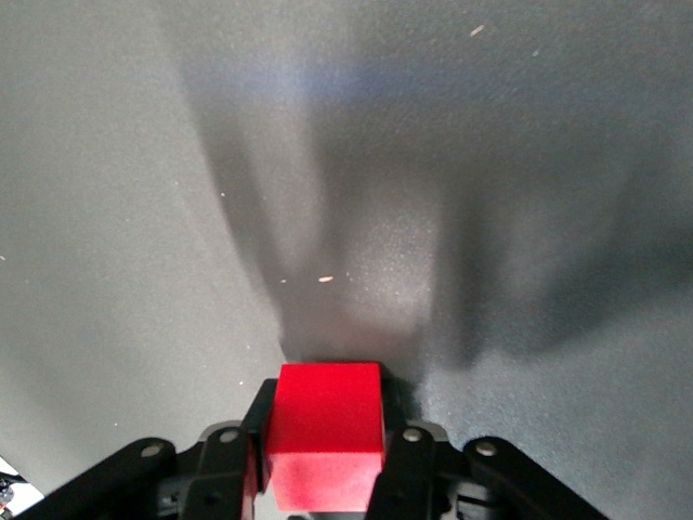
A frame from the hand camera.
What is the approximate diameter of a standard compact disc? About 12 centimetres.
How far is the spot at x=574, y=354 from where the picture was taken? 12.3 cm
Estimate how far from the lens the red cube at pixel x=326, y=434 is. 12.2 cm
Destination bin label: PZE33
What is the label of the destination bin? PZE33
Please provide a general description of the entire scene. A black mechanical gripper at the bottom of the view has a bright red block between its jaws. Behind it is a plain grey surface with soft shadows, a faint bluish band and a few small pale specks.
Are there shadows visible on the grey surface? Yes, several dark, soft-edged shadows fall across the grey surface.
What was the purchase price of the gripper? The photo cannot show its price.
